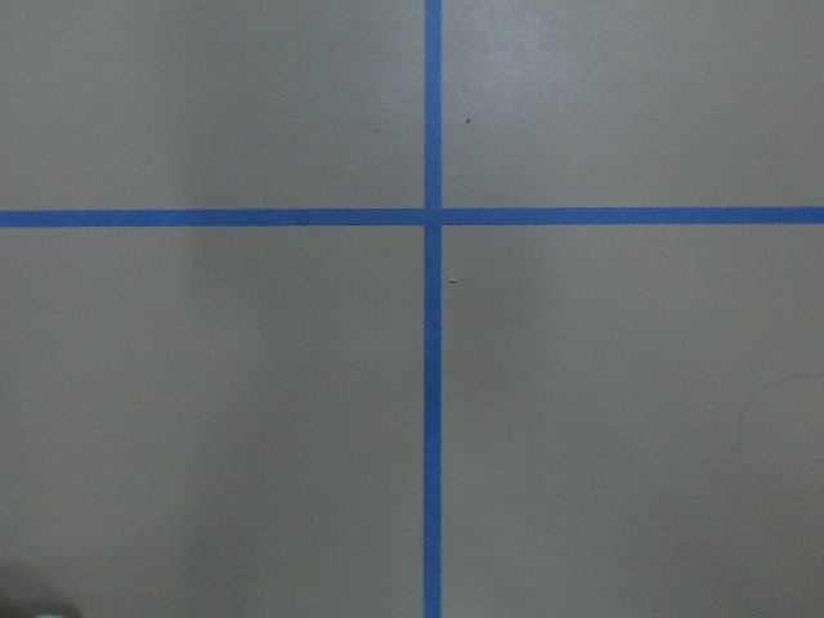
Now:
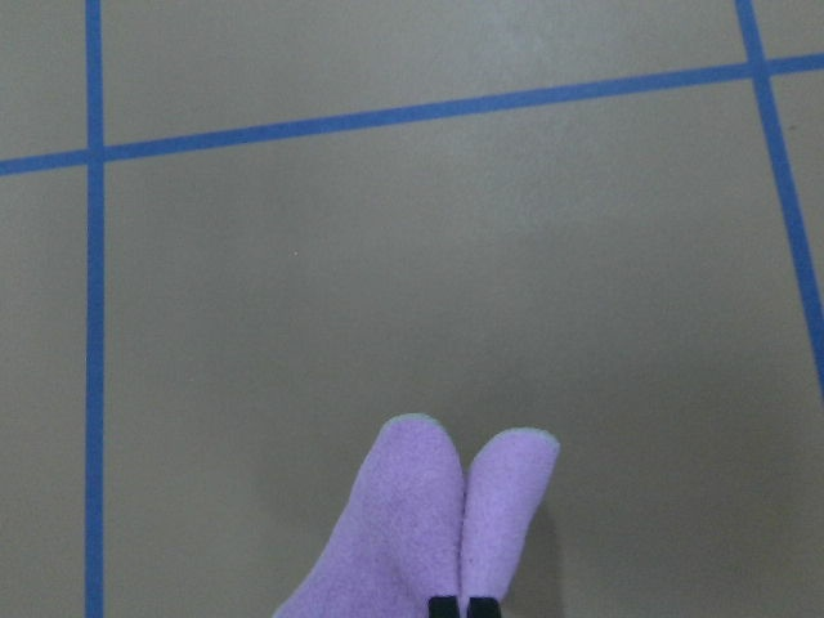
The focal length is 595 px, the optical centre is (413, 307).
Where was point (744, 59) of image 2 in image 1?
[424, 203]
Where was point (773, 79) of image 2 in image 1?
[447, 227]
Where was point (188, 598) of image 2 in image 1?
out of view
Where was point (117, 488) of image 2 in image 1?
out of view
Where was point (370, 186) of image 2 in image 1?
[42, 287]
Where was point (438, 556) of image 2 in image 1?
out of view
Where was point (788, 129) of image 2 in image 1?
[450, 281]
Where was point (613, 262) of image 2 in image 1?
[260, 393]
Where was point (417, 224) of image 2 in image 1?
[82, 332]
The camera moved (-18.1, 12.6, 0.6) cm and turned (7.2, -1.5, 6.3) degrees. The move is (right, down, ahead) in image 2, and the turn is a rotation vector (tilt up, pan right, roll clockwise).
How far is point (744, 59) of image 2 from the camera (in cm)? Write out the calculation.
Match in image 1: (424, 203)
Lens distortion: small
Without the rotation = (424, 203) rotated by (-7.2, 1.5, -6.3) degrees = (432, 277)
Shift in x = 432 − 744 = -312 px
Pixels from centre = 432 − 413 = 19 px
Depth = (focal length × move right − pixels from centre × move ahead) / shift = (595 × (-18.1) − 19 × 0.6) / (-312) = (-10769.5 − 11.4) / (-312) = -10780.9 / (-312) = 34.6 cm
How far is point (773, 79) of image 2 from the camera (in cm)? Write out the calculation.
Match in image 1: (447, 227)
Lens distortion: small
Without the rotation = (447, 227) rotated by (-7.2, 1.5, -6.3) degrees = (457, 298)
Shift in x = 457 − 773 = -316 px
Pixels from centre = 457 − 413 = 44 px
Depth = (focal length × move right − pixels from centre × move ahead) / shift = (595 × (-18.1) − 44 × 0.6) / (-316) = (-10769.5 − 26.4) / (-316) = -10795.9 / (-316) = 34.2 cm
